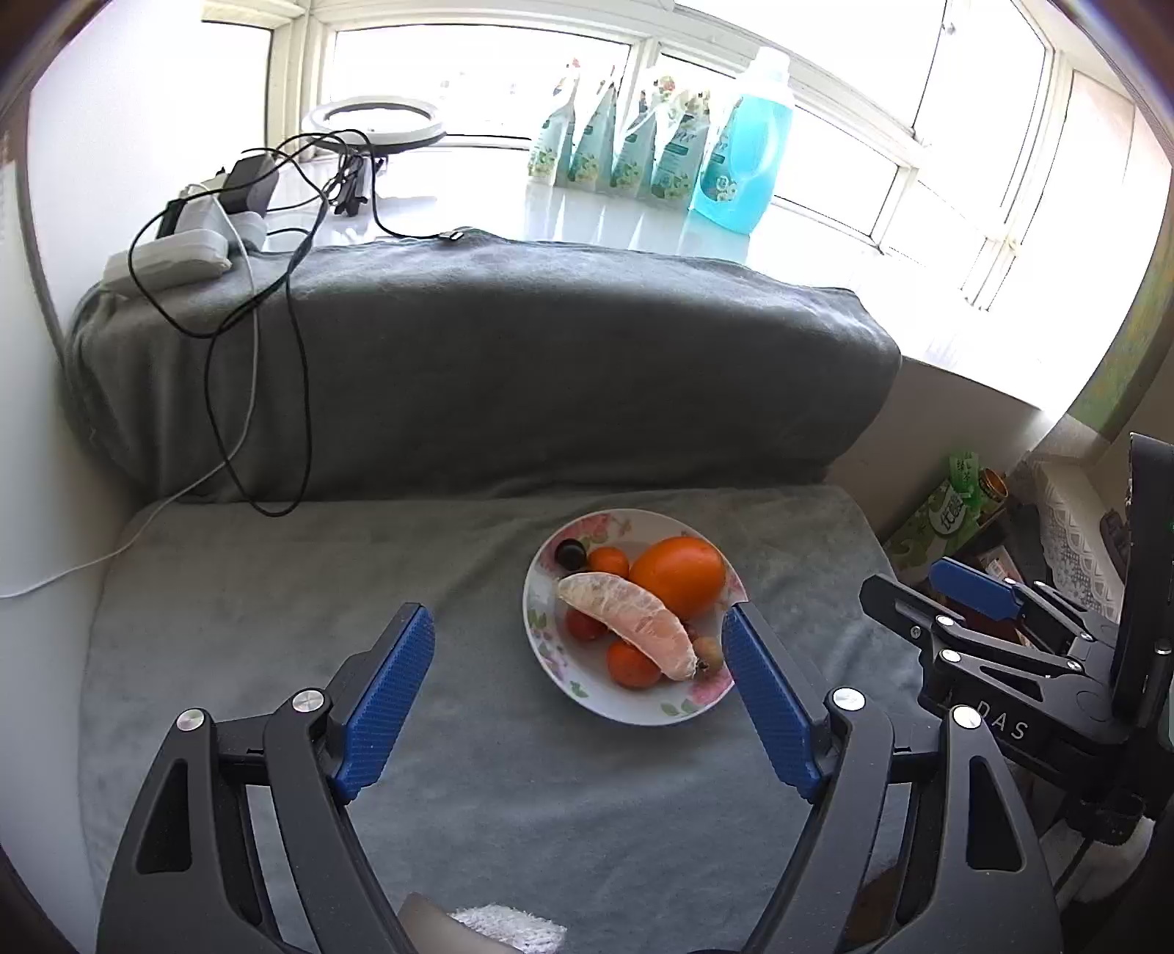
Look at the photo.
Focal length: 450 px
Operator: Suppose someone stood far beyond both objects, looking straight back toward the camera. Which would be nearer to them, the peeled citrus segment or the blue bottle @ (735, 187)?
1. the peeled citrus segment 2. the blue bottle
Robot: 2. the blue bottle
Operator: With focus locked on the blue bottle @ (735, 187), does the dark round fruit @ (569, 555) sit in front of the focus or behind the focus?
1. in front of the focus 2. behind the focus
Robot: 1. in front of the focus
Operator: If you convert top-origin pixel y to y-up coordinates using y' = height - y, which has the smaller y', the peeled citrus segment or the blue bottle @ (735, 187)?
1. the blue bottle 2. the peeled citrus segment
Robot: 2. the peeled citrus segment
